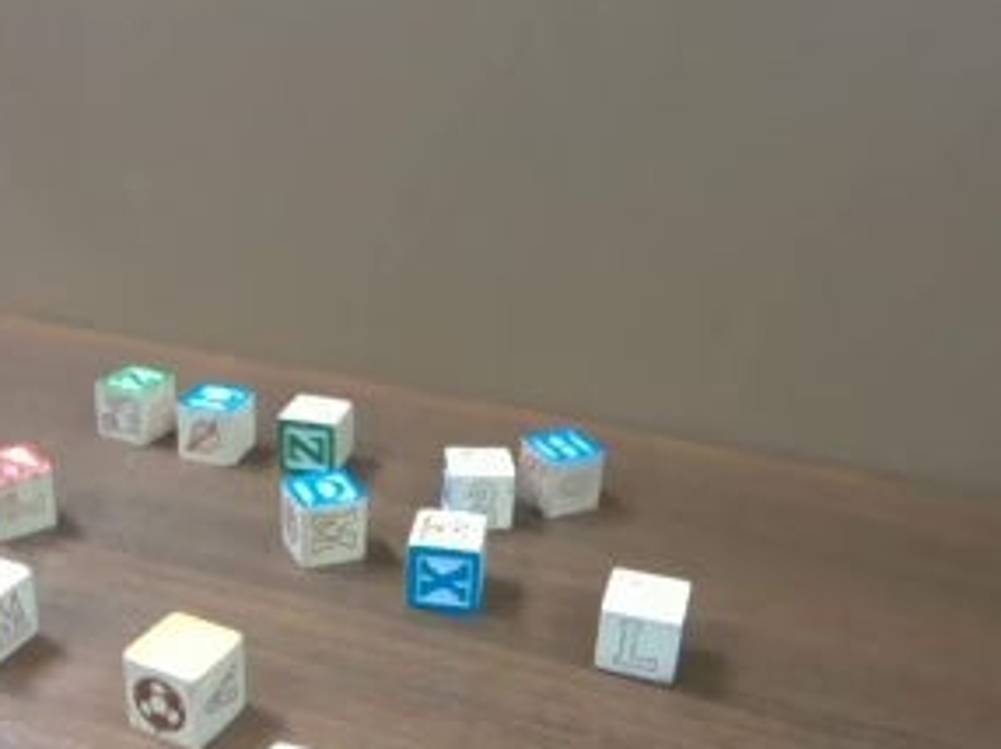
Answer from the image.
Width across the cream cube at 183,659, please. No need to be exact.
4 cm

Which one's further back, the cream cube at 183,659 or the green-faced cube at 134,404?
The green-faced cube

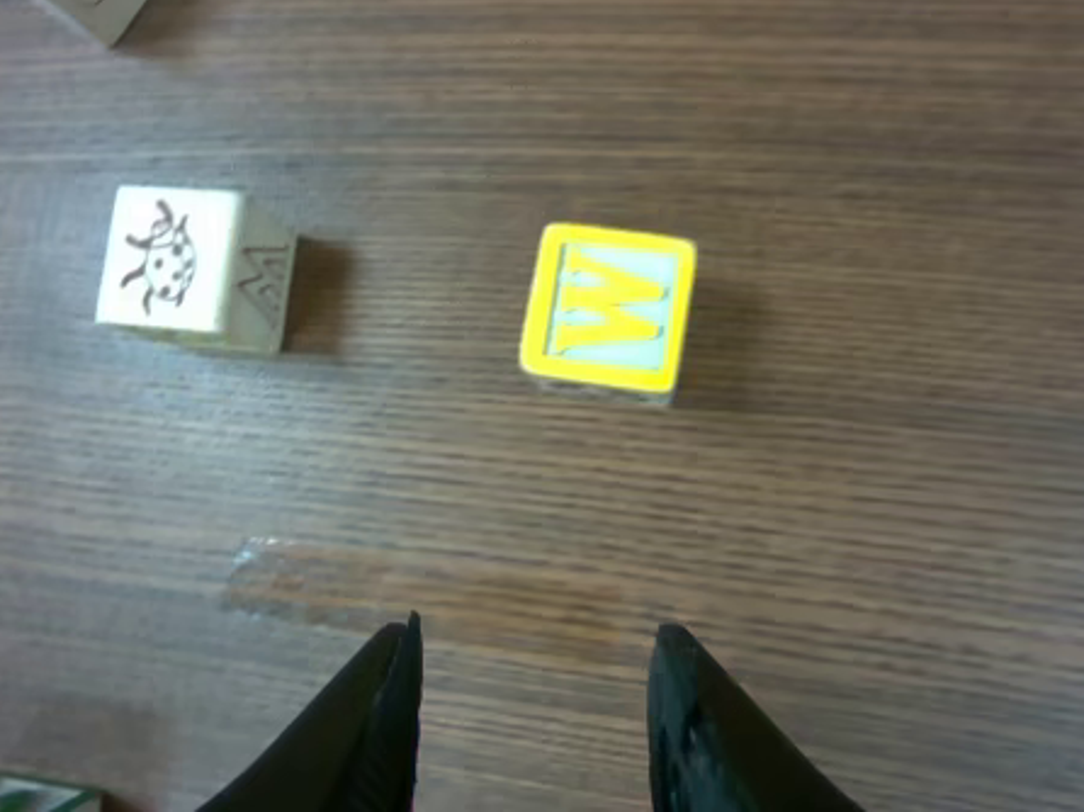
Width across the yellow cube at 603,336, please. No need to be exact.
3 cm

